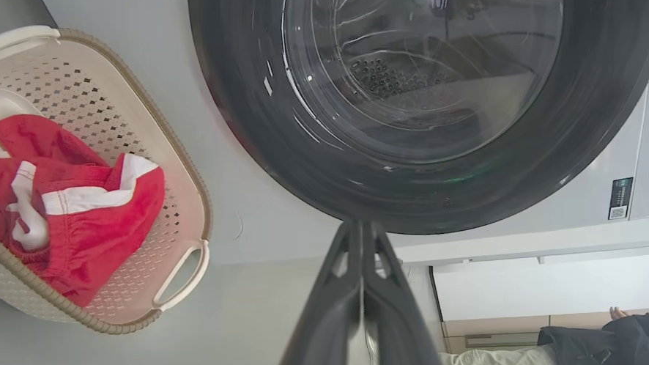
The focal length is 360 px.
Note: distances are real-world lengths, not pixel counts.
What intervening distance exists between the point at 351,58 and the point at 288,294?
0.74 m

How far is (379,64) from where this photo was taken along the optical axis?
43.3 centimetres

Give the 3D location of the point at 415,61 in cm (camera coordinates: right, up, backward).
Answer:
(11.0, 14.4, -42.1)

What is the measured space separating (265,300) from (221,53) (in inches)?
25.77

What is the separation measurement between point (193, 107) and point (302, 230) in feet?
0.76

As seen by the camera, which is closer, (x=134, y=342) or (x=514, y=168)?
(x=514, y=168)

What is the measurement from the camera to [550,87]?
36.4 cm

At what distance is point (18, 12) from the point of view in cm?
45.4

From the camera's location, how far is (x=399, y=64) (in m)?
0.43

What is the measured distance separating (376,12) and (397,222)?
0.25 meters

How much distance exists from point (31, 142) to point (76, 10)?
0.16m

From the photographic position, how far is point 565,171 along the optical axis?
34.6cm

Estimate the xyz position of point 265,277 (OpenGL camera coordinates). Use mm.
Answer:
(-142, -235, -914)

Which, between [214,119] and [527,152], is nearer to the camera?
[527,152]

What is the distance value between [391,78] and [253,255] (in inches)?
14.41

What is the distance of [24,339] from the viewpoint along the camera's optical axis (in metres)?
0.41

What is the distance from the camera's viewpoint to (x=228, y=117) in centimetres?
43.5

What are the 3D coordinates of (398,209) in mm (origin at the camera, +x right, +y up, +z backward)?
(86, -34, -416)

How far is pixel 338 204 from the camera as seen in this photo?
1.441 ft

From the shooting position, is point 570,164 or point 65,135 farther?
point 65,135

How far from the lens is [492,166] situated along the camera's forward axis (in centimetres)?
39.2
